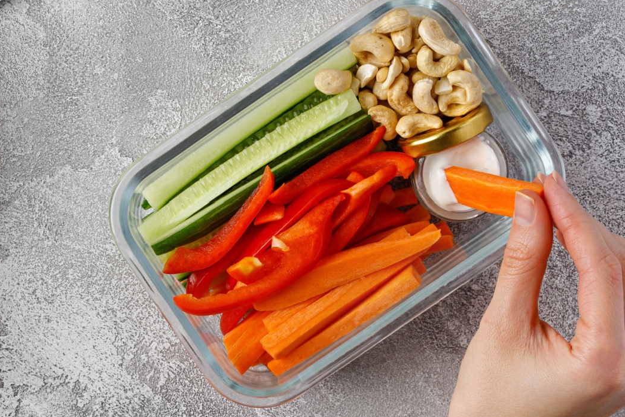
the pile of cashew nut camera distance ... 434 millimetres
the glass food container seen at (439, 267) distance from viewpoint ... 453 millimetres
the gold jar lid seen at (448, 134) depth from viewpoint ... 421 millimetres
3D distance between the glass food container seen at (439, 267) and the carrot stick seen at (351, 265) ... 60 millimetres
